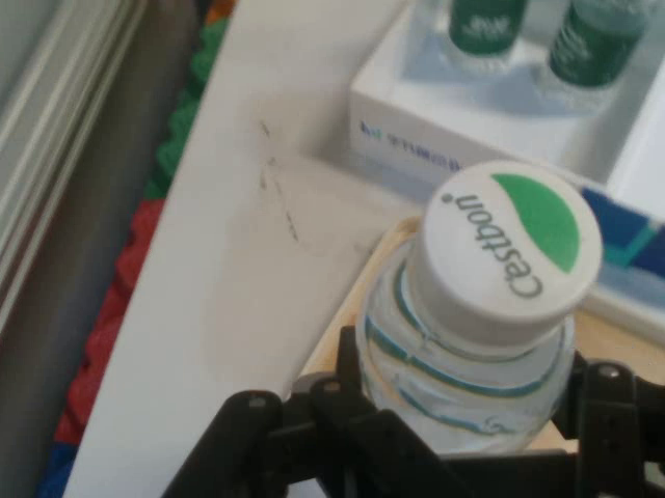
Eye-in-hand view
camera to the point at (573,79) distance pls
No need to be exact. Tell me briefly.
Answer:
The range from the camera to the point at (573,79) is 51 centimetres.
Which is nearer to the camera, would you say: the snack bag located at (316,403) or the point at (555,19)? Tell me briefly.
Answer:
I can't see the snack bag here.
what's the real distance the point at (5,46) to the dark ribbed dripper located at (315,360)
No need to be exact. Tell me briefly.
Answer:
I can't spot any dark ribbed dripper.
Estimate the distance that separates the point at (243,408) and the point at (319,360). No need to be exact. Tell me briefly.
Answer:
Taking depth into account, the point at (243,408) and the point at (319,360) are 31 centimetres apart.
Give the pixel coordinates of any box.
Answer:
(417,126)
